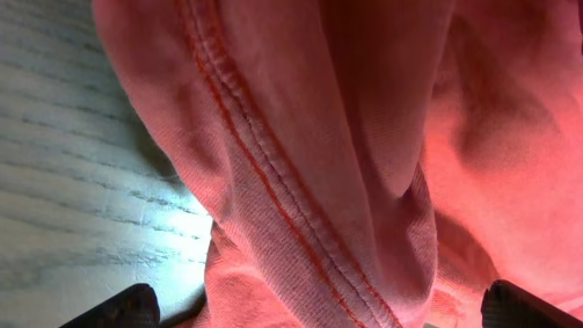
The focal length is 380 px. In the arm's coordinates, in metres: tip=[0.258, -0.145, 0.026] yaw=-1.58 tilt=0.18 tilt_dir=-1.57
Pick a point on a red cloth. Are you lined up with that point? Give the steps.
Red cloth: pixel (415, 115)
Spot straight below the gripper: (317, 302)
Gap right in the image ~ 0.026 m
Gap up in the image ~ 0.044 m
Image right, in the arm's axes = (cos(yaw), sin(yaw)) = (cos(-1.58), sin(-1.58)) = (-0.009, -1.000)
Image up, in the arm's axes = (-sin(yaw), cos(yaw)) = (1.000, -0.009)
Move = gap right * image right + gap up * image up = 0.026 * (-0.009, -1.000) + 0.044 * (1.000, -0.009) = (0.044, -0.026) m
New position = tip + move = (0.258, -0.145) + (0.044, -0.026) = (0.302, -0.171) m
Distance to move = sqrt(0.044**2 + (-0.026)**2) = 0.051 m
Lined up (within 0.02 m)? 0.051 >= 0.02, so no
